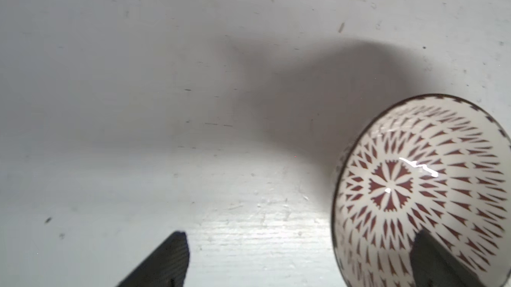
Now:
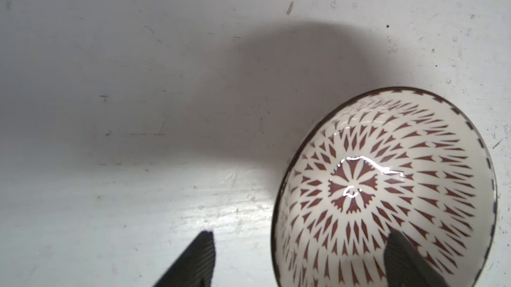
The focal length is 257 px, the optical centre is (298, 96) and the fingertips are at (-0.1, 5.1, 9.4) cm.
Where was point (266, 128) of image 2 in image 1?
[316, 128]
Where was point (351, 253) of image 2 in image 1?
[388, 247]
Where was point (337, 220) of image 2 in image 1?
[375, 216]
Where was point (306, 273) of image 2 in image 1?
[352, 255]
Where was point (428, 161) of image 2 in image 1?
[461, 167]
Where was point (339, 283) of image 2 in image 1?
[379, 270]
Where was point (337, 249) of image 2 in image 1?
[375, 242]
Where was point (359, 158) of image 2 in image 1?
[398, 160]
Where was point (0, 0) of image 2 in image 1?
[120, 9]
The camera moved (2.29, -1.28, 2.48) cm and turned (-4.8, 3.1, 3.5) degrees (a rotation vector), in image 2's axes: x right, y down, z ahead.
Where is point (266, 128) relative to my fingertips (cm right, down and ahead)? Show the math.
In image 1: (316, 128)
Lens distortion: small
Corrected for the turn = (316, 128) rotated by (4.8, -3.1, -3.5) degrees = (303, 106)
Disparity in x = 303 - 266 = 37 px
Pixels from centre = 303 - 298 = 5 px
Depth = (focal length * move right - pixels from centre * move ahead) / disparity = (257 * 2.29 - 5 * 2.48) / 37 = (588.53 - 12.4) / 37 = 576.13 / 37 = 15.6 cm
Right of the camera = (x - centre x) * depth / focal length = (266 - 298) * 15.6 / 257 = -1.9 cm
Down from the camera = (y - centre y) * depth / focal length = (128 - 96) * 15.6 / 257 = 1.9 cm
Offset = (right, down, depth) - fingertips = (-1.9, 1.9, 15.6) - (-0.1, 5.1, 9.4) = (-1.8, -3.2, 6.2) cm
Between the fingers? no
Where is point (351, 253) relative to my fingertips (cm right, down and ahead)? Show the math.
In image 1: (388, 247)
Lens distortion: small
Corrected for the turn = (388, 247) rotated by (4.8, -3.1, -3.5) degrees = (377, 212)
Disparity in y = 212 - 253 = -41 px
Pixels from centre = 212 - 96 = 116 px
Depth = (focal length * move down - pixels from centre * move ahead) / disparity = (257 * (-1.28) - 116 * 2.48) / (-41) = (-328.96 - 287.68) / (-41) = -616.64 / (-41) = 15.0 cm
Right of the camera ≈ 3.1 cm
Down from the camera ≈ 8.6 cm
Offset = (right, down, depth) - fingertips = (3.1, 8.6, 15.0) - (-0.1, 5.1, 9.4) = (3.2, 3.5, 5.6) cm
Between the fingers? no
